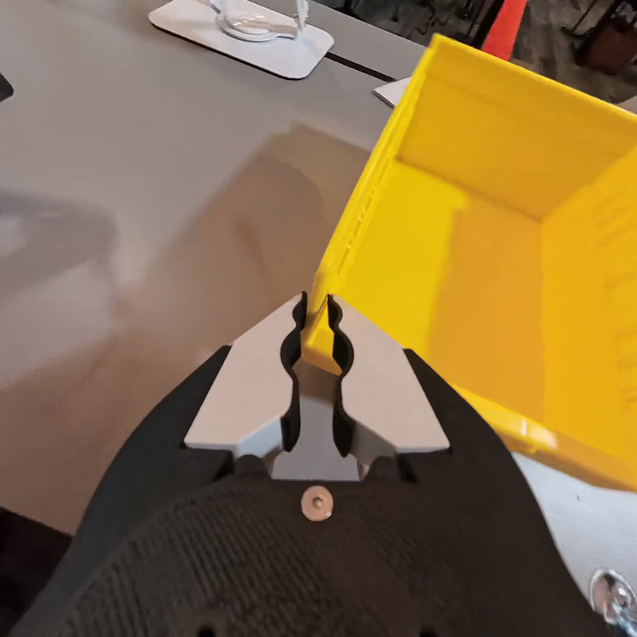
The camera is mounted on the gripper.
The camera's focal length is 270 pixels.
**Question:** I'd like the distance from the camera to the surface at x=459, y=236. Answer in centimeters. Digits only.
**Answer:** 27.8

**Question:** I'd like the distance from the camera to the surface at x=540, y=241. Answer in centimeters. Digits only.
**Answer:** 29.4

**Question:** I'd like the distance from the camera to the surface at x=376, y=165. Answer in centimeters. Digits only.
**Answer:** 15.9

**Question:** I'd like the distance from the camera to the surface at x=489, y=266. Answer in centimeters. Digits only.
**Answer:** 26.6

